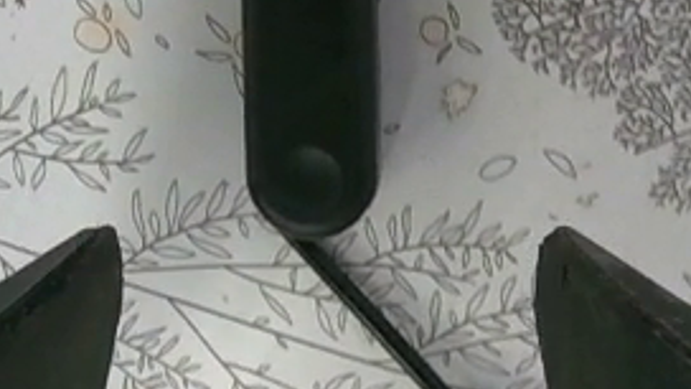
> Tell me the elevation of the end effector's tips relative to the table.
about 5.1 centimetres
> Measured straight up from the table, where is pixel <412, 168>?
about 0.0 centimetres
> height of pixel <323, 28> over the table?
about 1.7 centimetres
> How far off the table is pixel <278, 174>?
about 1.8 centimetres
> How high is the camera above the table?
about 19.4 centimetres
